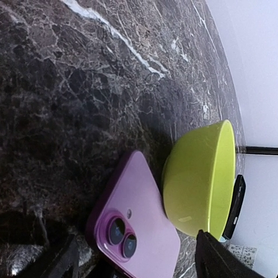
the purple phone at pixel (132, 226) horizontal offset from tool tip (millimetres)	3 to the left
end effector to the purple phone at pixel (132, 226) axial (millimetres)	19
